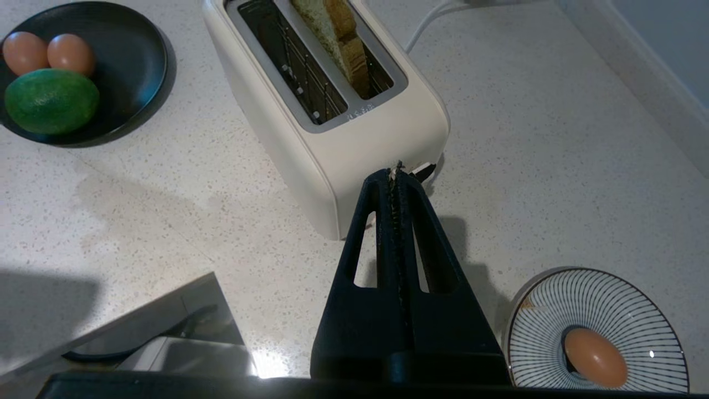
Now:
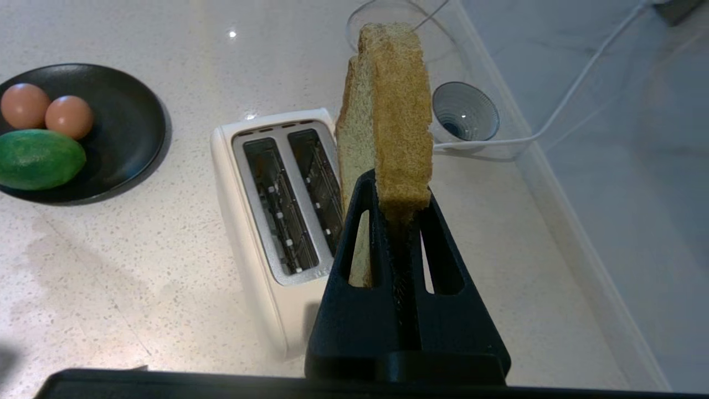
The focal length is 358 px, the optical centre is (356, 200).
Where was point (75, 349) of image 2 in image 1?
[146, 268]
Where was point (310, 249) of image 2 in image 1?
[336, 98]
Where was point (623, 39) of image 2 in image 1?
out of view
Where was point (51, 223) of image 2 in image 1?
[89, 163]
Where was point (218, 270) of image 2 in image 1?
[256, 174]
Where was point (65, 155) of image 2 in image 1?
[76, 88]
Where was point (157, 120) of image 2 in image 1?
[154, 40]
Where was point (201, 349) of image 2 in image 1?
[260, 248]
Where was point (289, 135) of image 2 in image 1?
out of view
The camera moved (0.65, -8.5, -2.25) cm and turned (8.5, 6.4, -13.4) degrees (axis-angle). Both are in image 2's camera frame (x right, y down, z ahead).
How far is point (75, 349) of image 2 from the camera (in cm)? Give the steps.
Match in image 1: (146, 268)
Lens distortion: small
Without the rotation = (146, 268) rotated by (-8.5, -6.4, 13.4) degrees = (62, 270)
Shift in y = 270 − 349 = -79 px
Pixels from centre = 270 − 200 = 70 px
Depth = (focal length × move down − pixels from centre × move ahead) / shift = (358 × (-8.5) − 70 × (-2.25)) / (-79) = (-3043 − (-157.5)) / (-79) = -2885.5 / (-79) = 36.5 cm
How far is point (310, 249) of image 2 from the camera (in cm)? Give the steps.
Match in image 1: (336, 98)
Lens distortion: small
Without the rotation = (336, 98) rotated by (-8.5, -6.4, 13.4) degrees = (315, 146)
Shift in y = 146 − 249 = -103 px
Pixels from centre = 146 − 200 = -54 px
Depth = (focal length × move down − pixels from centre × move ahead) / shift = (358 × (-8.5) − (-54) × (-2.25)) / (-103) = (-3043 − 121.5) / (-103) = -3164.5 / (-103) = 30.7 cm
